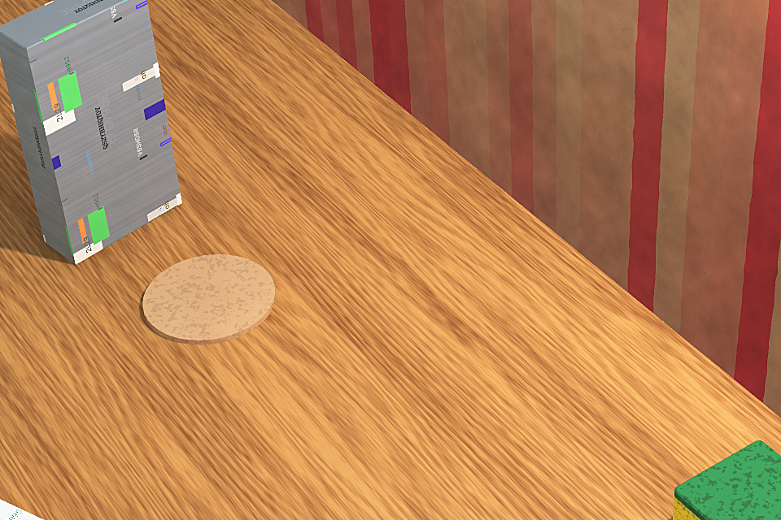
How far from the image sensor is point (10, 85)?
111.1 centimetres

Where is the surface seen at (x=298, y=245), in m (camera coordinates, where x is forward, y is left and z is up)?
(1.178, 0.063, 0.010)

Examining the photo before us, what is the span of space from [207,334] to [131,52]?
19.5 centimetres

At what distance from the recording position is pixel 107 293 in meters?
1.15

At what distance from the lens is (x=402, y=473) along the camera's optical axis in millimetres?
1005

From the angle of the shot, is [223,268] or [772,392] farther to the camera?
[772,392]

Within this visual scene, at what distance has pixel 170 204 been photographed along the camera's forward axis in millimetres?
1216

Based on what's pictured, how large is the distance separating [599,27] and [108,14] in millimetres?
518

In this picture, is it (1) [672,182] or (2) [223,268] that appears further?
(1) [672,182]

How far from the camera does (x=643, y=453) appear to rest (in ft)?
3.30

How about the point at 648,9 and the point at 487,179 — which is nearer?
the point at 487,179

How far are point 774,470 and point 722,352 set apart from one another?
1.877 ft

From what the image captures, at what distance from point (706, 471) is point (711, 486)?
11mm

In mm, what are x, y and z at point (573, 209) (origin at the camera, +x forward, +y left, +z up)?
(1630, -175, 49)

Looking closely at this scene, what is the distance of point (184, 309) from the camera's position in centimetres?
112.7

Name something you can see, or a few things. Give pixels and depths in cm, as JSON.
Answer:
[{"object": "coaster", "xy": [209, 299], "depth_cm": 113.3}]

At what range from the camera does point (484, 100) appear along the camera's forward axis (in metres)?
1.70

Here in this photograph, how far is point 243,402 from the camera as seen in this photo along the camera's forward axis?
3.477 feet
